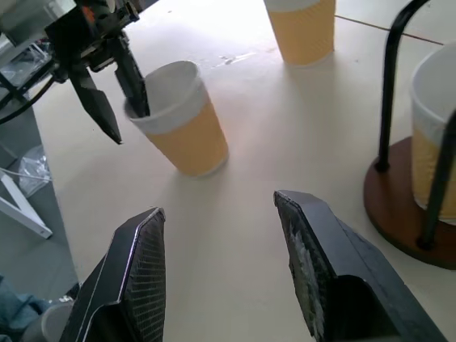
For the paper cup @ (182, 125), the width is 6.4cm.
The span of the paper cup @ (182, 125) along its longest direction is 10.2cm.
